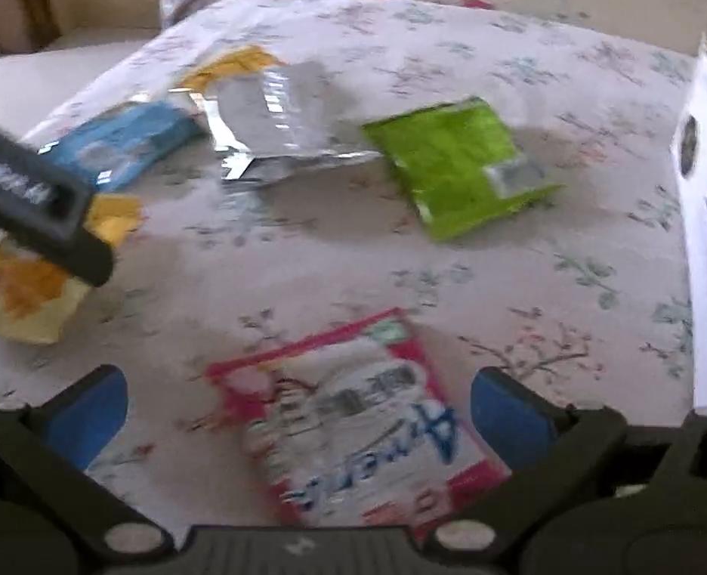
[request] I want to know how far the pink packet near (352, 420) is from the camera. (Unit: centimetres)
[reply] 17.5 centimetres or so.
